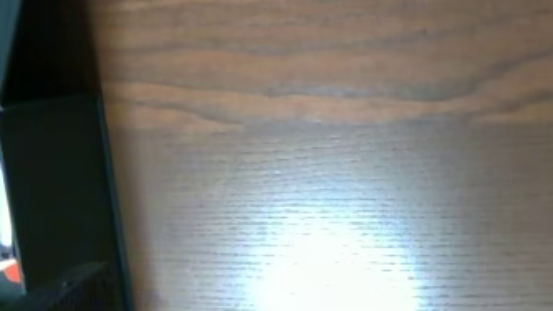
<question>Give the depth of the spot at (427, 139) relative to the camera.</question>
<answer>around 30.8 cm</answer>
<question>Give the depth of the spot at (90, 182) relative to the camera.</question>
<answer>around 36.4 cm</answer>
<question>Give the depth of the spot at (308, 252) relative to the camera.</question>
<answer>around 34.9 cm</answer>
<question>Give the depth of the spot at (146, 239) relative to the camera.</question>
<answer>around 38.5 cm</answer>
